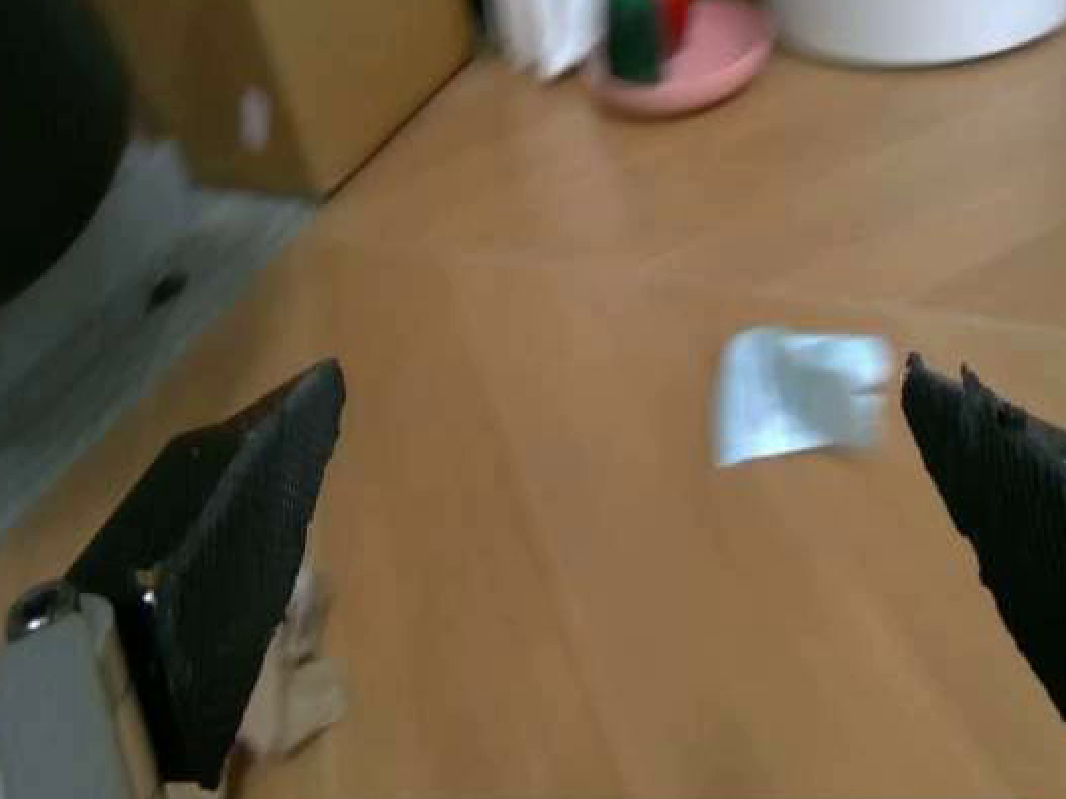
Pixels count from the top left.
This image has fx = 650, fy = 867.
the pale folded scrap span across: 10 centimeters
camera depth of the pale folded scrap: 41 centimeters
